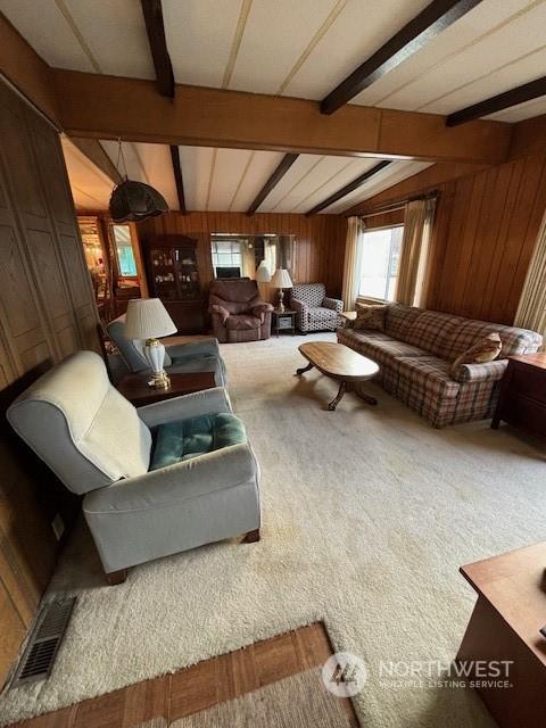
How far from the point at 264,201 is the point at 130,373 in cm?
384

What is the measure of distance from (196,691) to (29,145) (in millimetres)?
2627

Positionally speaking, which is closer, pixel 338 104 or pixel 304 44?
pixel 304 44

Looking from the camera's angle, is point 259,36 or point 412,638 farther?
point 259,36

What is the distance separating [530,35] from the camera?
1.53 metres

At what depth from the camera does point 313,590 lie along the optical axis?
1.27 metres

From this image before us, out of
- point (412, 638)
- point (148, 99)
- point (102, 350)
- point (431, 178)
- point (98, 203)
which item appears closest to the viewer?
point (412, 638)

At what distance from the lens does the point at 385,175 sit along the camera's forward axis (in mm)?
3910

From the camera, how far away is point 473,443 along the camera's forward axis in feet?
7.47

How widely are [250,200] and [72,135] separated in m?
3.28

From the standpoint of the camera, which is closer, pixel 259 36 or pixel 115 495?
pixel 115 495

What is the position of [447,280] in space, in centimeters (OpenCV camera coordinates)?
(207, -99, 343)

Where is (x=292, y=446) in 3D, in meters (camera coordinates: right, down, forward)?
(0.16, 0.65, 2.27)

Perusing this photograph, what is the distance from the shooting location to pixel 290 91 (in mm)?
2012

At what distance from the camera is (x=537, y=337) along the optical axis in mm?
2441

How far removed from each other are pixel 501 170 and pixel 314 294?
3.52 metres

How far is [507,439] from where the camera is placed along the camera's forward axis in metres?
2.31

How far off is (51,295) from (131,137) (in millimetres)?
1220

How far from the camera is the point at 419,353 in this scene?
10.2ft

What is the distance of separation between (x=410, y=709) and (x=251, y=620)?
1.92 ft

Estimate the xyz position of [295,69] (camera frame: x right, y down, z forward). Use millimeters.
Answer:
(136, -1809, 1781)

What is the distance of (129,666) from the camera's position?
3.45 feet

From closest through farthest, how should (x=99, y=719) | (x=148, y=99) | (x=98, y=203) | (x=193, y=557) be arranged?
1. (x=99, y=719)
2. (x=193, y=557)
3. (x=148, y=99)
4. (x=98, y=203)
